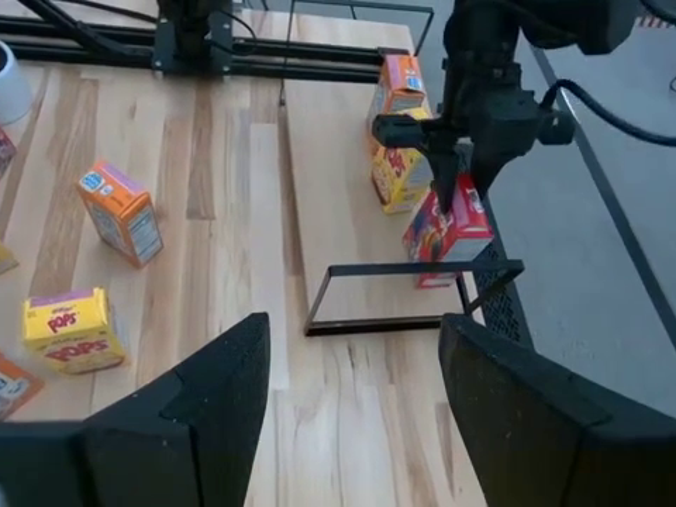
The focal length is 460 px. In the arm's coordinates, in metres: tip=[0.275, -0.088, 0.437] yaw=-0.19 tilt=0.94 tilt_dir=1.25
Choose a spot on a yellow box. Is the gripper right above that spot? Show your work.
Yellow box: at (72, 335)
Where the gripper would land: (250, 499)
Gap right in the image ≈ -0.180 m
Gap up in the image ≈ 0.121 m
Image right, in the arm's axes = (cos(yaw), sin(yaw)) = (cos(-0.19), sin(-0.19)) = (0.982, -0.189)
Image up, in the arm's axes = (-sin(yaw), cos(yaw)) = (0.189, 0.982)
Move = gap right × image right + gap up × image up = -0.180 × (0.982, -0.189) + 0.121 × (0.189, 0.982) = (-0.154, 0.153) m
Target = tip + move = (0.275, -0.088) + (-0.154, 0.153) = (0.121, 0.065) m
Length of the move = √((-0.154)² + 0.153²) = 0.217 m
Lined up (within 0.02 m)? 0.217 ≥ 0.02, so no
